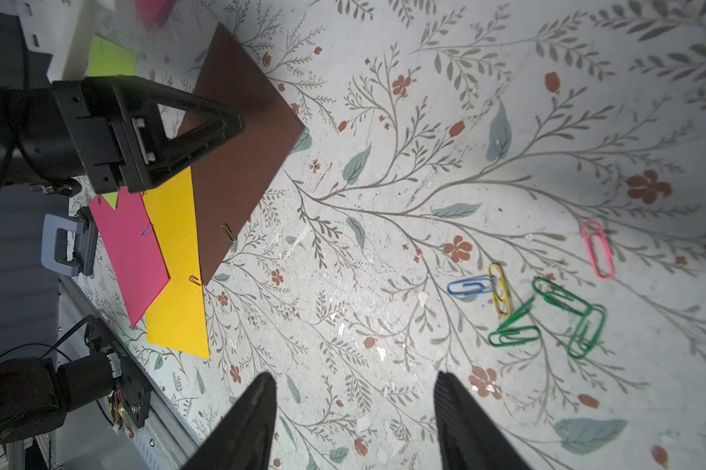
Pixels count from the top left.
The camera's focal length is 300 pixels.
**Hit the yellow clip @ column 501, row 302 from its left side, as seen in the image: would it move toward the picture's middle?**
no

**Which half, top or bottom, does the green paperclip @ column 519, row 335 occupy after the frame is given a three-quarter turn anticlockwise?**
bottom

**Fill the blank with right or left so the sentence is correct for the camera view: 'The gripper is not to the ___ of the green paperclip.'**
right

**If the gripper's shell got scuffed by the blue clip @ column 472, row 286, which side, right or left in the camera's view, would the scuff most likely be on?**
right

